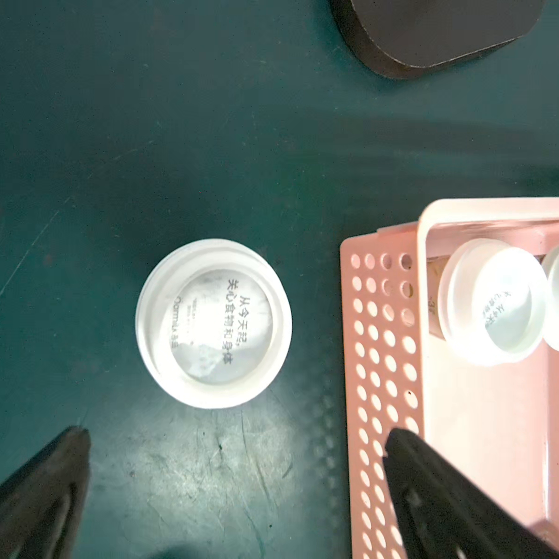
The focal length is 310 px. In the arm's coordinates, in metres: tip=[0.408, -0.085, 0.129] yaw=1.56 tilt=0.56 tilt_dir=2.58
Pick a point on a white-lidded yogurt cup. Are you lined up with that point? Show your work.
White-lidded yogurt cup: at (214, 323)
Where the gripper would land: (208, 393)
Offset right in the picture: about 0.005 m
Offset up in the picture: about 0.028 m
Picture right, in the arm's axes = (cos(yaw), sin(yaw)) = (cos(1.56), sin(1.56)) = (0.011, 1.000)
Picture up, in the arm's axes = (-sin(yaw), cos(yaw)) = (-1.000, 0.011)
Move = offset right * picture right + offset up * picture up = 0.005 * (0.011, 1.000) + 0.028 * (-1.000, 0.011) = (-0.028, 0.005) m
Goal = tip + move = (0.408, -0.085) + (-0.028, 0.005) = (0.380, -0.080) m
Length of the move = sqrt((-0.028)^2 + 0.005^2) = 0.028 m
Lined up (within 0.02 m)? 0.028 >= 0.02, so no
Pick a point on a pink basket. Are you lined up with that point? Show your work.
Pink basket: at (558, 429)
Where the gripper would land: (208, 393)
Offset right in the picture: about 0.358 m
Offset up in the picture: about -0.096 m
Picture right, in the arm's axes = (cos(yaw), sin(yaw)) = (cos(1.56), sin(1.56)) = (0.011, 1.000)
Picture up, in the arm's axes = (-sin(yaw), cos(yaw)) = (-1.000, 0.011)
Move = offset right * picture right + offset up * picture up = 0.358 * (0.011, 1.000) + (-0.096) * (-1.000, 0.011) = (0.100, 0.357) m
Goal = tip + move = (0.408, -0.085) + (0.100, 0.357) = (0.508, 0.272) m
Length of the move = sqrt(0.100^2 + 0.357^2) = 0.371 m
Lined up (within 0.02 m)? 0.371 >= 0.02, so no
